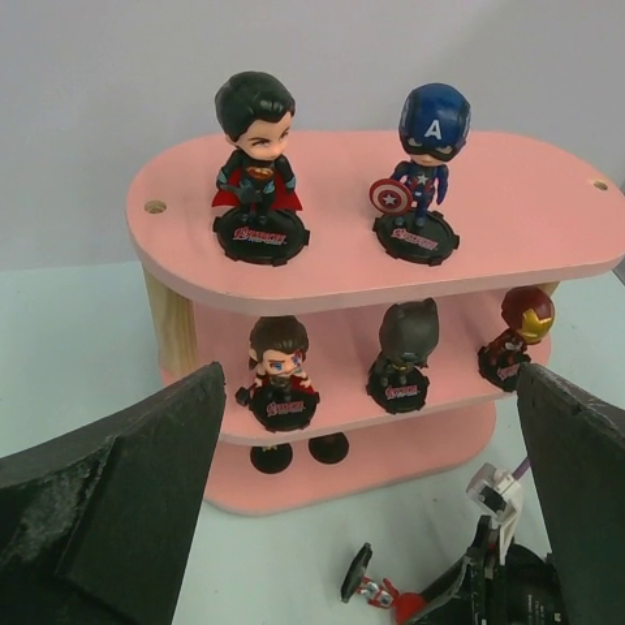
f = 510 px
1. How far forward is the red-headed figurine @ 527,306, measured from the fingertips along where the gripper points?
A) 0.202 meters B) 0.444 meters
A
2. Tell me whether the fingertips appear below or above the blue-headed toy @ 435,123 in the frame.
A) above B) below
B
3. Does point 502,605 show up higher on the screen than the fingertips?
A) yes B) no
B
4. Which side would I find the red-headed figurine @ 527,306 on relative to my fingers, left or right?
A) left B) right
B
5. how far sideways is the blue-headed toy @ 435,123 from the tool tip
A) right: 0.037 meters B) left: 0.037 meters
A
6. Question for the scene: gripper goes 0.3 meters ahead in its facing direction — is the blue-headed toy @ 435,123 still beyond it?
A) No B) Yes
A
